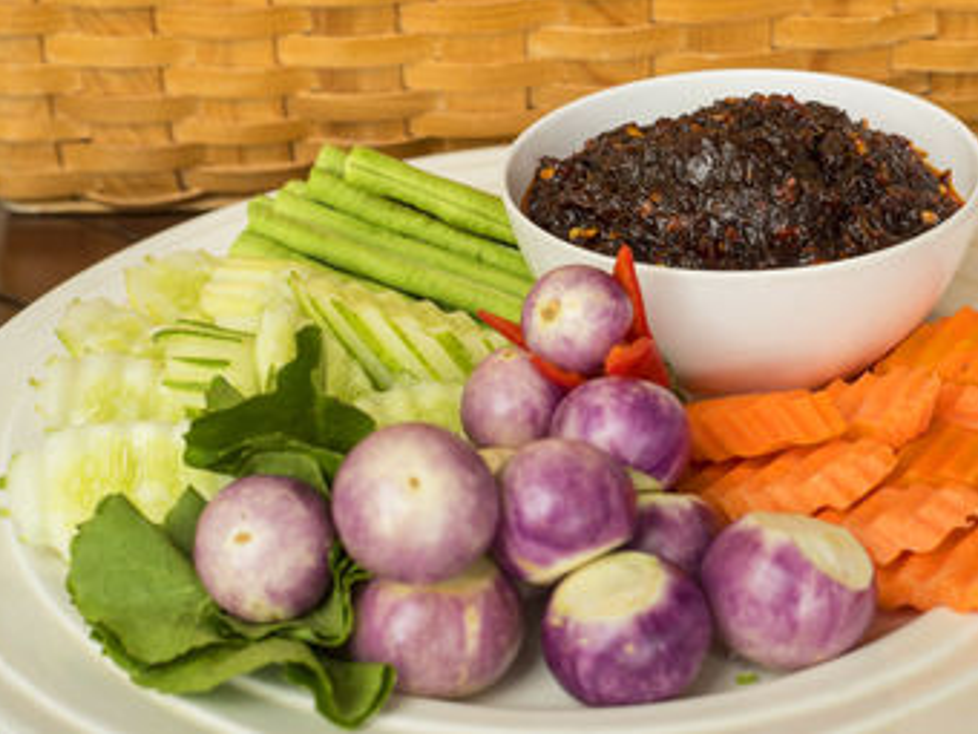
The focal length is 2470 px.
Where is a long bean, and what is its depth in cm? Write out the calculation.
Pixel: (378, 263)
Edges: (248, 214), (519, 315)
Size in pixels = √((519 - 248)² + (315 - 214)²) = 289 px
Actual size ≈ 7.2 cm
Depth = focal length × actual size / size in pixels = 2470 × 7.2 / 289 = 61.5 cm
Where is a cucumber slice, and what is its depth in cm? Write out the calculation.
Pixel: (96, 476)
Edges: (7, 499), (222, 476)
Size in pixels = √((222 - 7)² + (499 - 476)²) = 216 px
Actual size ≈ 4.7 cm
Depth = focal length × actual size / size in pixels = 2470 × 4.7 / 216 = 53.7 cm
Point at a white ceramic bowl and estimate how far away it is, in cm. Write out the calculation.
Pixel: (769, 300)
Edges: (510, 197), (953, 272)
Size in pixels = √((953 - 510)² + (272 - 197)²) = 449 px
Actual size ≈ 10.4 cm
Depth = focal length × actual size / size in pixels = 2470 × 10.4 / 449 = 57.2 cm
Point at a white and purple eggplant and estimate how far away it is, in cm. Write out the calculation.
Pixel: (789, 588)
Edges: (703, 565), (873, 614)
Size in pixels = √((873 - 703)² + (614 - 565)²) = 177 px
Actual size ≈ 3.6 cm
Depth = focal length × actual size / size in pixels = 2470 × 3.6 / 177 = 50.2 cm
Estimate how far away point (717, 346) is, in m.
0.57
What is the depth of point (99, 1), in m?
0.69
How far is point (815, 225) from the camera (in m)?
0.57
